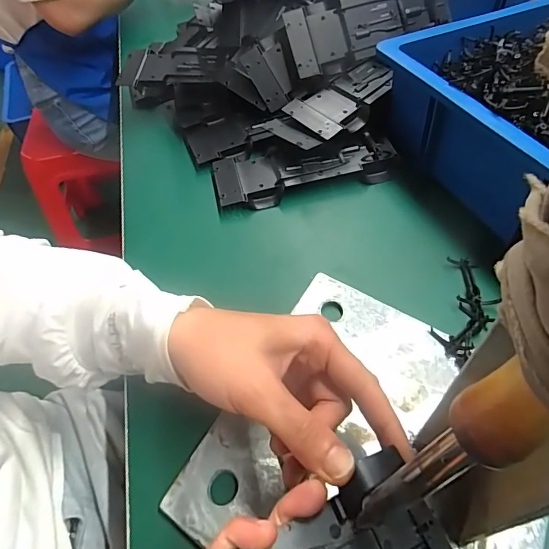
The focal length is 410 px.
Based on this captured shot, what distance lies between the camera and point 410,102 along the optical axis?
16.72 inches

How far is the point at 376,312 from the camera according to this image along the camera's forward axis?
33.9 centimetres

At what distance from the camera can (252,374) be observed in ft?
0.75

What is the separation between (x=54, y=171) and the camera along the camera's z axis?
3.300 ft

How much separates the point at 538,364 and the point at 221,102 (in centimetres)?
46.8

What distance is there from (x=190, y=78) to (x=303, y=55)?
14.7 cm

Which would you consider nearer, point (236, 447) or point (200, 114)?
point (236, 447)

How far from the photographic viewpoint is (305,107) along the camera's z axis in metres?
0.43

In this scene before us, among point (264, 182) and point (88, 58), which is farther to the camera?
point (88, 58)

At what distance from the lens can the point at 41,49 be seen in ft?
2.38

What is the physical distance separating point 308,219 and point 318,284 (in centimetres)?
8.4

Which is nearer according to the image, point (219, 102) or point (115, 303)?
point (115, 303)

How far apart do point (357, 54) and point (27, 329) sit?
16.26 inches

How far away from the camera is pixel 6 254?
33.7 cm

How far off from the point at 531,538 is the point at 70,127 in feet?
3.10

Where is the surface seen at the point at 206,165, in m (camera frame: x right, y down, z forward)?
(-0.077, -0.128, 0.454)

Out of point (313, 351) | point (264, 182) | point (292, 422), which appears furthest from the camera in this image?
point (264, 182)

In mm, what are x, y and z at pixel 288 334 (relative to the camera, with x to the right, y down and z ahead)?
(9, 31, 252)

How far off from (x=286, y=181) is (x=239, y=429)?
230mm

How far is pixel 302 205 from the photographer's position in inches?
16.62

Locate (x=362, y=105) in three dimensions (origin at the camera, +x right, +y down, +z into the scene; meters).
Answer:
(0.097, -0.188, 0.421)

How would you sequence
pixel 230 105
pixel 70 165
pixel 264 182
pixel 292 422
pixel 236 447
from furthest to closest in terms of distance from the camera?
pixel 70 165 → pixel 230 105 → pixel 264 182 → pixel 236 447 → pixel 292 422

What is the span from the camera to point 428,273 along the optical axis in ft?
1.21
